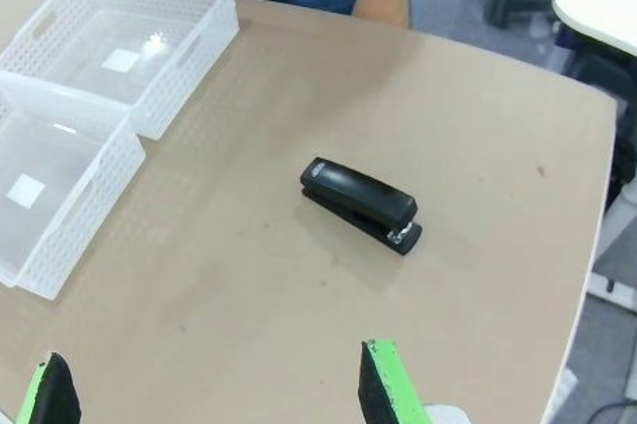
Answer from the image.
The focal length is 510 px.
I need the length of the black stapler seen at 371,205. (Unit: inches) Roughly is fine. 5 inches
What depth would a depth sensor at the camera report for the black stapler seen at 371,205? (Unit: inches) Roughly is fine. 17 inches
